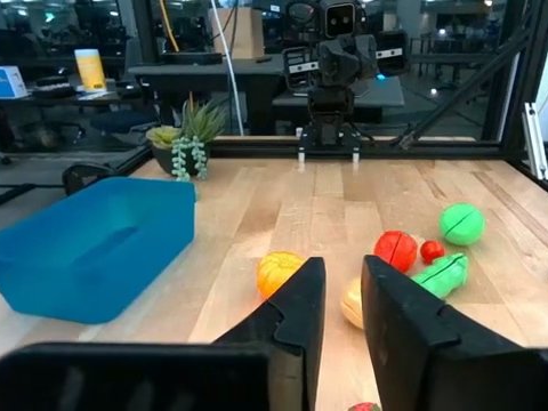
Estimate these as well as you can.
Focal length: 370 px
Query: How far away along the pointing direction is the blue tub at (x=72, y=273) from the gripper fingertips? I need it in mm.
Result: Roughly 157mm.
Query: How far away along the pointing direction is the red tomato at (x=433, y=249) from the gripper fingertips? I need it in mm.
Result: Roughly 262mm.
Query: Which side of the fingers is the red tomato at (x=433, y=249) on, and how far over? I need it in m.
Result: Right 0.120m.
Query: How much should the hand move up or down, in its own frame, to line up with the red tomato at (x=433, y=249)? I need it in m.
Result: Down 0.120m.
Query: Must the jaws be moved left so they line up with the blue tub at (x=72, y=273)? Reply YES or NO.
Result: YES.
